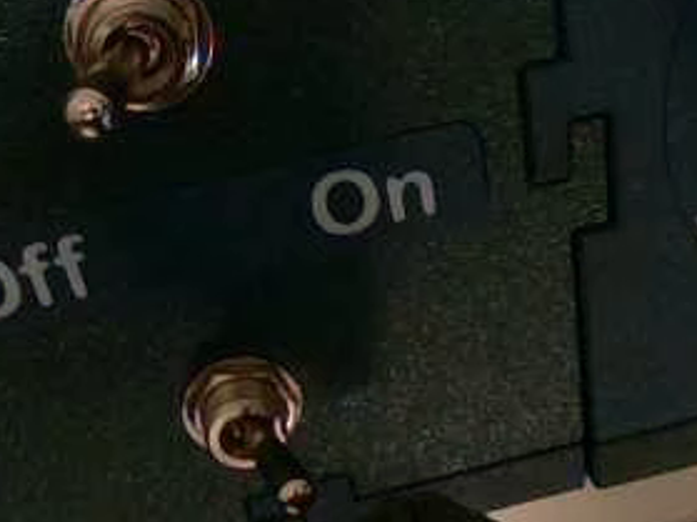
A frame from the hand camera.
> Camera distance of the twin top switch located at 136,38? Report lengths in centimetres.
That's 12.1 cm.
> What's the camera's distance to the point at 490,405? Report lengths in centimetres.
Somewhere near 16.1 cm.
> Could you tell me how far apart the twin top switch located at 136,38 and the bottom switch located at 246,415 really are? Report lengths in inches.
Somewhere around 2.1 in.
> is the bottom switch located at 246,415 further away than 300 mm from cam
no
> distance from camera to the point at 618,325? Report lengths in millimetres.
157 mm.
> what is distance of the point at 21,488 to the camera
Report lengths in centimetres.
Maybe 15.3 cm.
